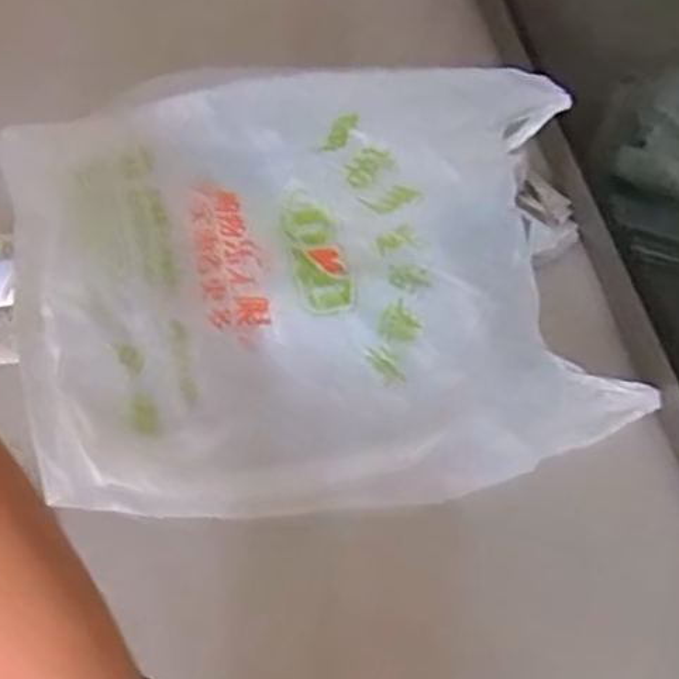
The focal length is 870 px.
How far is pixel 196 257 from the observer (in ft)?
1.885

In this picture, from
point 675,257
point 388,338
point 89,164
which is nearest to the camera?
point 89,164

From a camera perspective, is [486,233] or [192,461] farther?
[486,233]

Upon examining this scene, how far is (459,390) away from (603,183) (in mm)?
273

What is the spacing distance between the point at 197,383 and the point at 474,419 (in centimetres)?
19.4

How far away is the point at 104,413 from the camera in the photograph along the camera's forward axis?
0.555 metres

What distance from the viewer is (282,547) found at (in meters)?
0.566

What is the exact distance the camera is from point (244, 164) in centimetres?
60.1

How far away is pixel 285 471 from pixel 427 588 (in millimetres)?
119

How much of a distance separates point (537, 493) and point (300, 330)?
0.195m

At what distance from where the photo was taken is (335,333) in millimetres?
610

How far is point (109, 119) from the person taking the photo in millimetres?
572

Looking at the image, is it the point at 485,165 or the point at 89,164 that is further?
the point at 485,165

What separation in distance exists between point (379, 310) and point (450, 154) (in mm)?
124

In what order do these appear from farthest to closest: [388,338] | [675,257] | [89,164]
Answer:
[675,257] → [388,338] → [89,164]

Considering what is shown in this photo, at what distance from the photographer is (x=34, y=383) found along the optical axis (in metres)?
0.542

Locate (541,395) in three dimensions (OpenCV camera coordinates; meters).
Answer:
(0.140, 0.039, 0.625)

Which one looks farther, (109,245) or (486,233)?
(486,233)

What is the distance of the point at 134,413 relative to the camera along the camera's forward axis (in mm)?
571

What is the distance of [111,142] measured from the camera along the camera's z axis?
0.564 m

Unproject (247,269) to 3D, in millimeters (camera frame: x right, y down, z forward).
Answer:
(-62, -47, 578)

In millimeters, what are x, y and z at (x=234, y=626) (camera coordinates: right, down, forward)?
(-67, 182, 543)

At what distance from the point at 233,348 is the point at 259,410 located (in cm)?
4.7
